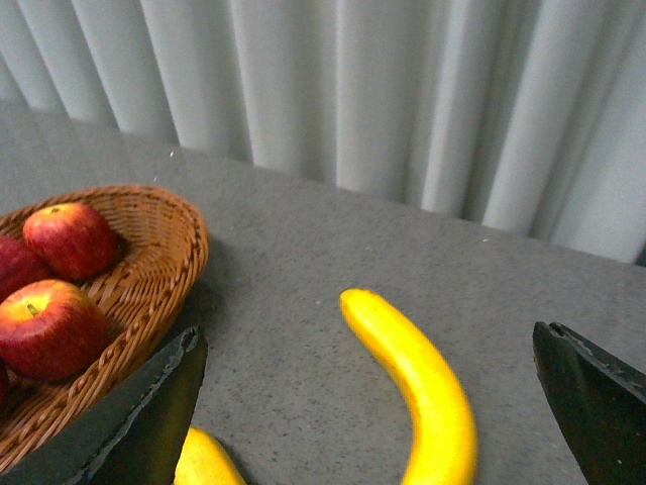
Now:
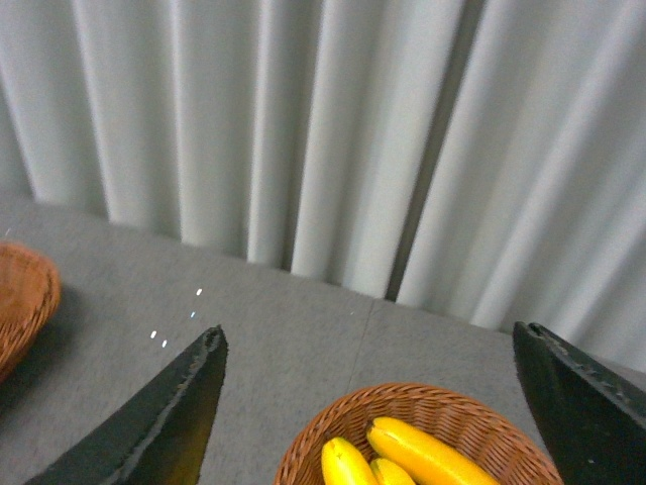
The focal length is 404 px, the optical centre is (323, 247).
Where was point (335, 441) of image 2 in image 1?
out of view
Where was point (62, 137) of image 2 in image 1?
[202, 68]
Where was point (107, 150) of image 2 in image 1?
[251, 75]
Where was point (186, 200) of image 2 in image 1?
[345, 131]
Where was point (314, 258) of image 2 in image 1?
[521, 203]
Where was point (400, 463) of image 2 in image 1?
out of view
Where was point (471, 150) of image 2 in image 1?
out of view
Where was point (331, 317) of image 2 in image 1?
[559, 288]
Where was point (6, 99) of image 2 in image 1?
[147, 31]
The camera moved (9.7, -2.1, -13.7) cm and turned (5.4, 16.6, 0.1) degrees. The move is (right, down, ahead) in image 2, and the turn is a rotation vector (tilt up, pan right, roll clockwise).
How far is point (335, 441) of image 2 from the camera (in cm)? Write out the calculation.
In image 1: out of view, so can't triangulate
Depth ≈ 35.5 cm
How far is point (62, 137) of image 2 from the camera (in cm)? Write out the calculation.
In image 1: (202, 68)
Lens distortion: small
Corrected for the turn = (202, 68) rotated by (-5.4, -16.6, -0.1) degrees = (66, 91)
Disparity in y = 91 - 137 = -46 px
Pixels from centre = 91 - 247 = -156 px
Depth = (focal length · move down - pixels from centre · move ahead) / disparity = (404 · (-2.1) - (-156) · (-13.7)) / (-46) = (-848.4 - 2137.2) / (-46) = -2985.6 / (-46) = 64.9 cm
